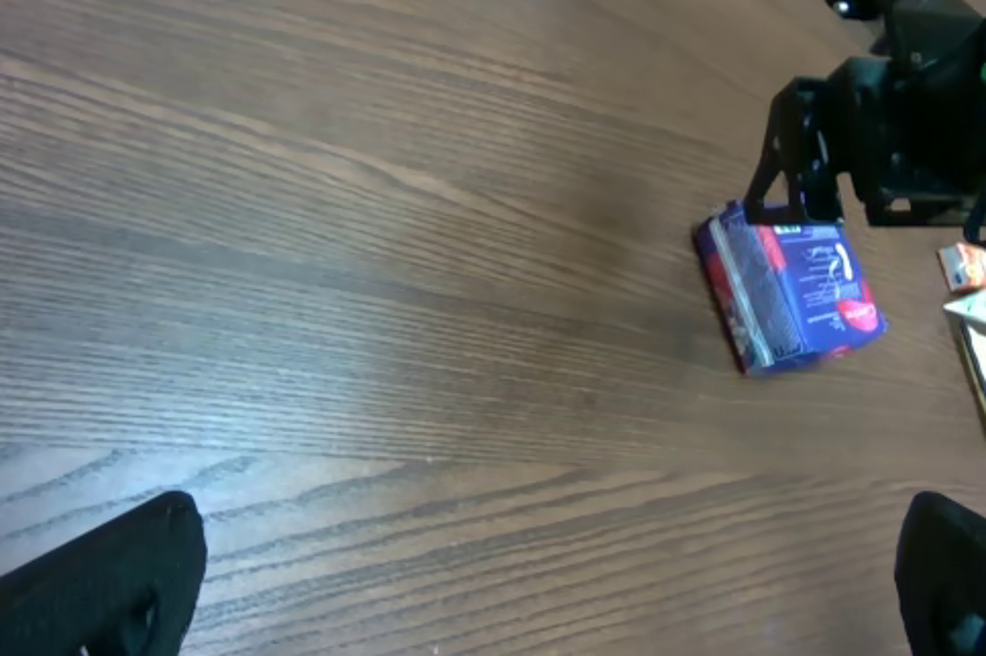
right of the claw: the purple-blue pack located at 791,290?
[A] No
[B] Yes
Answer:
[B] Yes
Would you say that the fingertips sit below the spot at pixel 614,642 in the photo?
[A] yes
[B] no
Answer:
[B] no
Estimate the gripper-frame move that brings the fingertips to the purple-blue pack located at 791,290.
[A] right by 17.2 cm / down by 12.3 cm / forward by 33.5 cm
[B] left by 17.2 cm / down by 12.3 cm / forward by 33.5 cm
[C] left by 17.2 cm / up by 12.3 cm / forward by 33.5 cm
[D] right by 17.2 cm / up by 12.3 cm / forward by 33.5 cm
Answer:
[A] right by 17.2 cm / down by 12.3 cm / forward by 33.5 cm
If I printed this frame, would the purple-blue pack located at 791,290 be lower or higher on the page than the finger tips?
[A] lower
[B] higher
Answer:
[B] higher
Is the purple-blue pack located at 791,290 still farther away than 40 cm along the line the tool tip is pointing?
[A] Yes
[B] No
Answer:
[B] No
